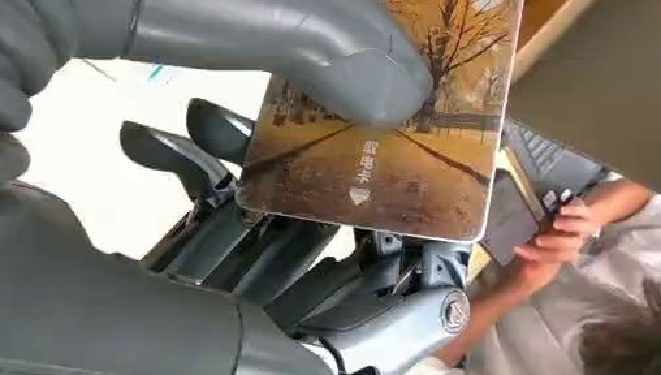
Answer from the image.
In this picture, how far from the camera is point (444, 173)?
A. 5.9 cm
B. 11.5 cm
B
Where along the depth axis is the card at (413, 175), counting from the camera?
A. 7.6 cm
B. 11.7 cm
B
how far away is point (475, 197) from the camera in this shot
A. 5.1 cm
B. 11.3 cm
B
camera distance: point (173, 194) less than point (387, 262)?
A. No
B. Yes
A
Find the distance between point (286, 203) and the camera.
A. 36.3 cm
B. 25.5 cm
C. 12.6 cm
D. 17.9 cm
C
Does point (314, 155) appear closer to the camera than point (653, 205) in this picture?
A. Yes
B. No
A
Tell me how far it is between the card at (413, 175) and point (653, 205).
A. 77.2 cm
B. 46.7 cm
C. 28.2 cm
A
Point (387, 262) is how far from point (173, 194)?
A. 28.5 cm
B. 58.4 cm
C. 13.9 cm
A
